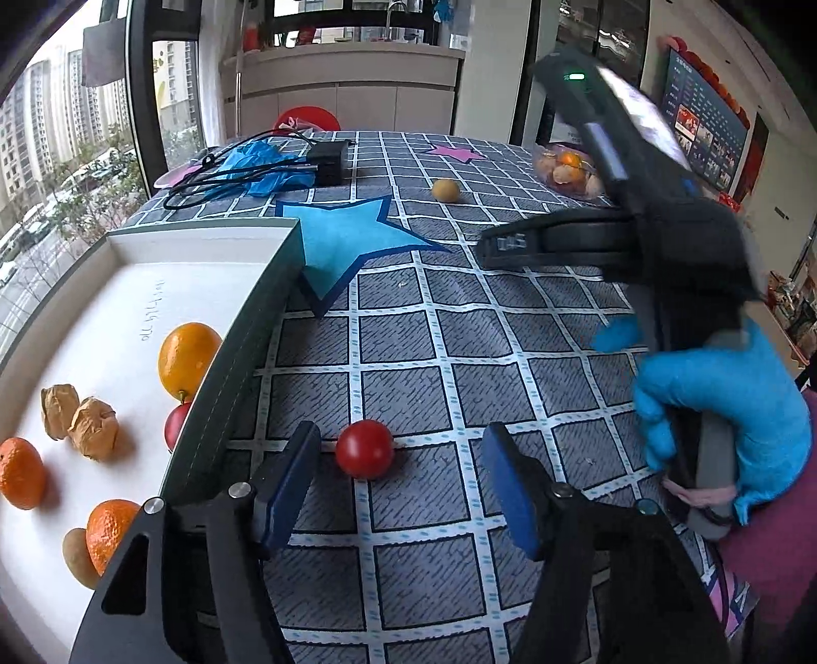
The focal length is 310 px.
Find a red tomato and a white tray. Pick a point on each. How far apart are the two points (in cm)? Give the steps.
Red tomato: pixel (365, 448), depth ≈ 10.6 cm
White tray: pixel (240, 327), depth ≈ 12.0 cm
Difference across the image ≈ 7.1 cm
Depth difference = 12.0 - 10.6 = 1.4 cm
Straight-line distance = sqrt(difference across the image^2 + depth difference^2) = sqrt(7.1^2 + 1.4^2) = 7.2 cm
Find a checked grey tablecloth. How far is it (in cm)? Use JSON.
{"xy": [460, 348], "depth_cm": 16.0}
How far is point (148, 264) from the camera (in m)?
0.19
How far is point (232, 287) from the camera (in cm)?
17.6
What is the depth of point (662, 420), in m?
0.10
